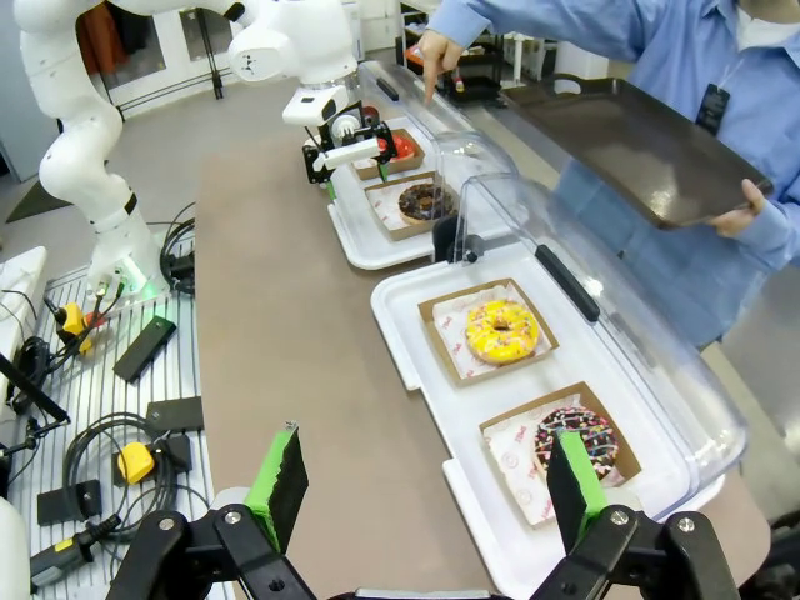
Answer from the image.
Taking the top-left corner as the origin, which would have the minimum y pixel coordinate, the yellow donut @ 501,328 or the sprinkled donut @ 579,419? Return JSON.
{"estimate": "the yellow donut"}
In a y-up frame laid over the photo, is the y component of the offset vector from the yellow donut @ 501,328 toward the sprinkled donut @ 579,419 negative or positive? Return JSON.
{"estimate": "negative"}
